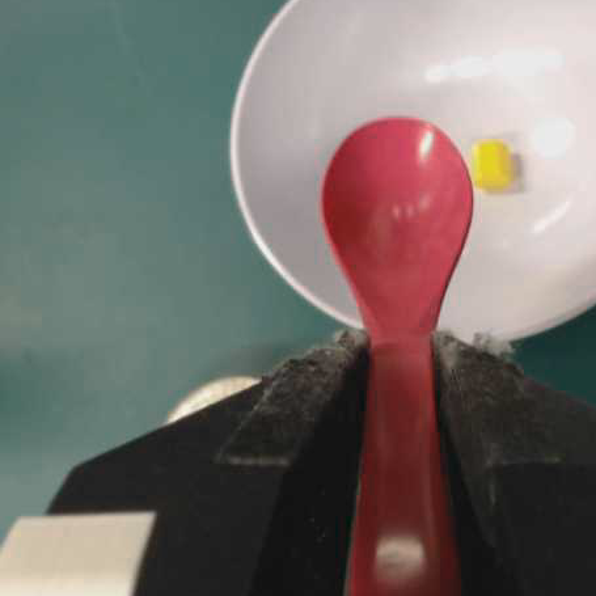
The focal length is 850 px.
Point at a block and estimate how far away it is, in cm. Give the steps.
Position in the image: (494, 163)
Endpoints: (493, 139), (493, 190)
Span in the image = 190 − 139 = 51 px
Real span ≈ 2.0 cm
Depth = focal length × real span ÷ span in the image = 850 × 2.0 ÷ 51 = 33.3 cm
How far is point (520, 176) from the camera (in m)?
0.330
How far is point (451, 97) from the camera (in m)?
0.339
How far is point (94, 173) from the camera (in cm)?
37.6
